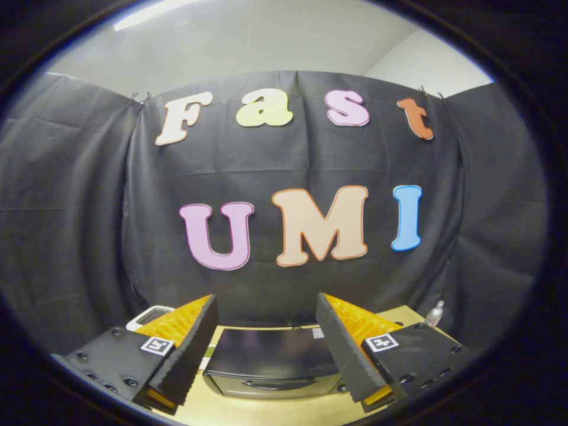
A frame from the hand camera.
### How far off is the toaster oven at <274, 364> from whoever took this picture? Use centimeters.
29.2

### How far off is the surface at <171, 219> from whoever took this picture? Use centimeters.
66.2

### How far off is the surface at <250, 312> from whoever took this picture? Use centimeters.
66.4

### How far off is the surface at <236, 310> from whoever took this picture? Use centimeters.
66.2

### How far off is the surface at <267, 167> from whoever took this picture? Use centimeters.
67.6

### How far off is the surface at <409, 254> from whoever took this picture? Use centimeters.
69.2

